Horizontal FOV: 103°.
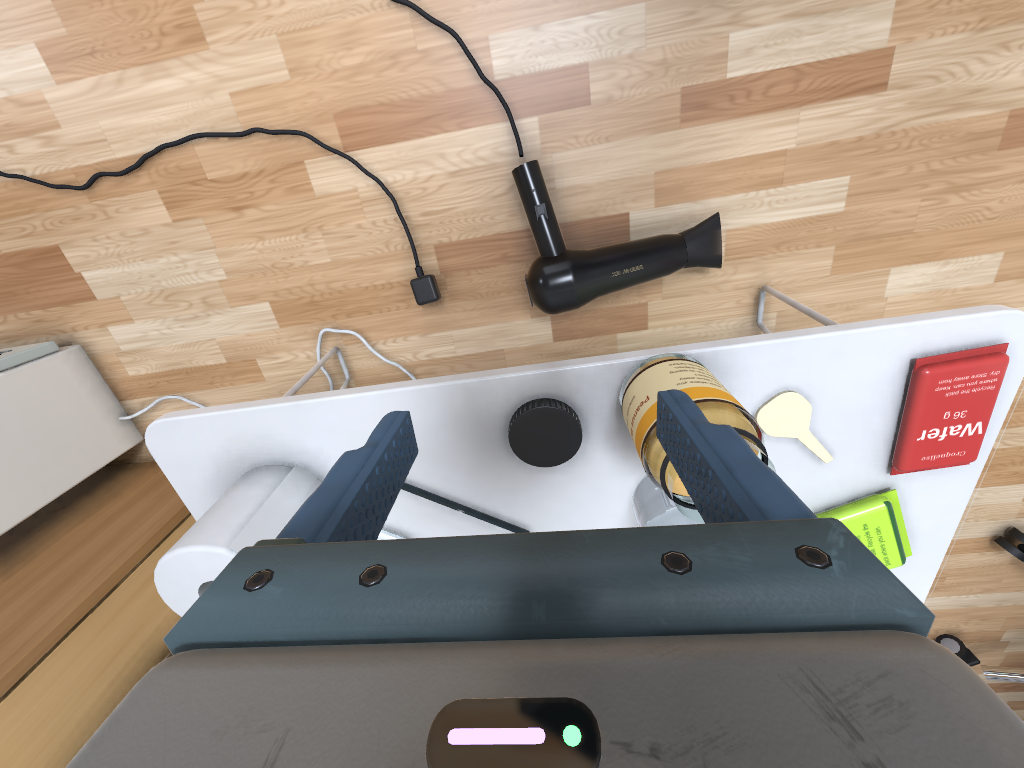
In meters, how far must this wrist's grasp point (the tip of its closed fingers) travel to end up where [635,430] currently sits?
0.158

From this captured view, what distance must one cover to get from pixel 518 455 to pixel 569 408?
6.4cm

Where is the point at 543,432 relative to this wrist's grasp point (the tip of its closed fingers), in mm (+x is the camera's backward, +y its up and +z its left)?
(-197, -27, -20)

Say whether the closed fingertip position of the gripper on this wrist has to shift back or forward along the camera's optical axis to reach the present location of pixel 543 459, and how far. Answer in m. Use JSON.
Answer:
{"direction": "forward", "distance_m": 0.210}

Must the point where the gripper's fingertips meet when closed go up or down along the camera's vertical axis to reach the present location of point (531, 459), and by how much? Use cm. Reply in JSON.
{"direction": "down", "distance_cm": 5.4}

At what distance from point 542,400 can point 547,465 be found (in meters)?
0.064

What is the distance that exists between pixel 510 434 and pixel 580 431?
0.204 feet

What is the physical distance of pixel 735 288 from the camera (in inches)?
24.24

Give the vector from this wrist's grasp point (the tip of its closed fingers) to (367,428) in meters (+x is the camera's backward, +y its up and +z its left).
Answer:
(-0.220, -0.026, 0.145)

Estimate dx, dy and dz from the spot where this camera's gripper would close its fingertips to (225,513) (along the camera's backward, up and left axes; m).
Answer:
(-0.182, -0.095, 0.252)

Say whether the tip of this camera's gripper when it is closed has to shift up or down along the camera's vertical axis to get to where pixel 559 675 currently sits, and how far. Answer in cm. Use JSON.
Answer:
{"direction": "down", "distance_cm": 2.1}

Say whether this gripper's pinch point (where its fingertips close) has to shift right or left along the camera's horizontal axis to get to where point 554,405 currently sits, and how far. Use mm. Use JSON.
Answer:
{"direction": "right", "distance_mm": 29}

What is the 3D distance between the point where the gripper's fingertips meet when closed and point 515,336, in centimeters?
50.9

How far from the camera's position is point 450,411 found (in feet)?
1.217

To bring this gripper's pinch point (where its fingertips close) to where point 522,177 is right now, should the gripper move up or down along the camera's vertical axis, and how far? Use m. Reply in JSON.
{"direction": "up", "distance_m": 0.282}

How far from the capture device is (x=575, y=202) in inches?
22.47

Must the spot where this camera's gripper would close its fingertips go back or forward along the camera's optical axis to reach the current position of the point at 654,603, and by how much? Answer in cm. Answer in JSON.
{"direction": "back", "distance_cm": 10.4}

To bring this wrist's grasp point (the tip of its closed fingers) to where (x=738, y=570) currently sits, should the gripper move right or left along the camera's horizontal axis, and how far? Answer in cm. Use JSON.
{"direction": "right", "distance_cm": 2.7}

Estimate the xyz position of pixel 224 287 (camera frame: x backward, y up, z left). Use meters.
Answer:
(-0.645, 0.154, 0.457)

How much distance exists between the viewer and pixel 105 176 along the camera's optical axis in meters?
0.578
